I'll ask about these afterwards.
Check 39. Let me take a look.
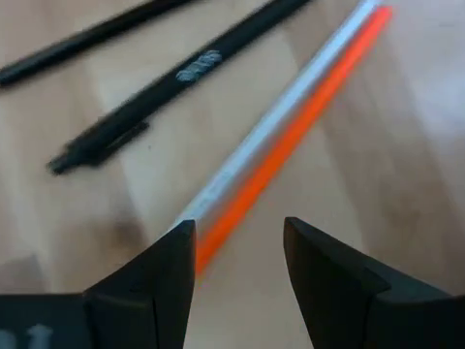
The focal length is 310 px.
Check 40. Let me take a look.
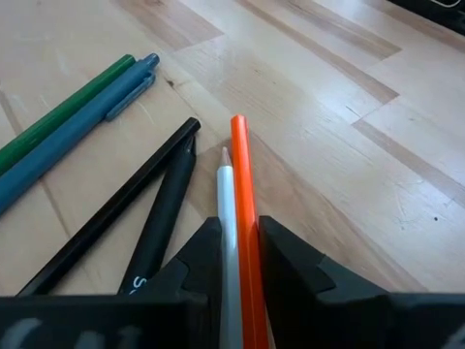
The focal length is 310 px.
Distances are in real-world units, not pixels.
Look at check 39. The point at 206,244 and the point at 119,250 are 3.6 cm apart.
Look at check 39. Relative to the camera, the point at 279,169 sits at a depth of 14.0 cm.
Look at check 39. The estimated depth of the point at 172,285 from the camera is 6.9 cm.
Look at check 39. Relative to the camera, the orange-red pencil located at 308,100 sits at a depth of 14.3 cm.
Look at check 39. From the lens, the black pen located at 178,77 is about 12.9 cm away.
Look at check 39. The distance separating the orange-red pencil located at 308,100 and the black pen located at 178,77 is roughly 5.8 cm.
